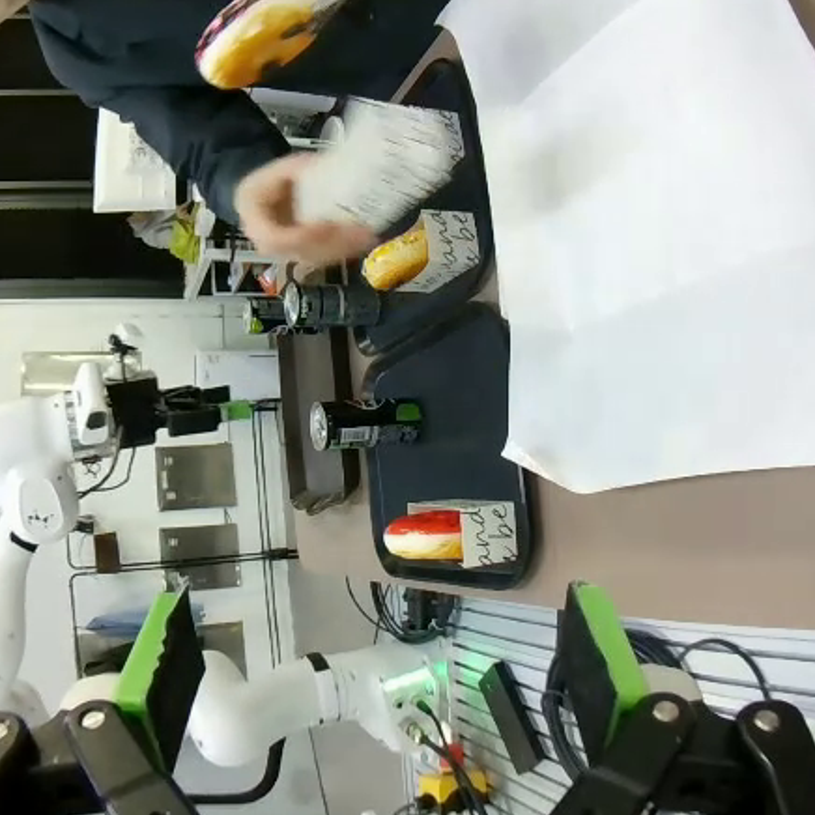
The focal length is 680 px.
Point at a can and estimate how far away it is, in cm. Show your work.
Pixel: (386, 421)
Opposite edges: (310, 426), (421, 422)
Span in the image = sqrt((421 - 310)^2 + (426 - 422)^2) = 111 px
Real span: about 11.1 cm
Distance from the camera = focal length * real span / span in the image = 680 * 11.1 / 111 = 68.0 cm
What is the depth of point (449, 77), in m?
0.595
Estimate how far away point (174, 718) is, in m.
0.116
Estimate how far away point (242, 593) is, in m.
3.863
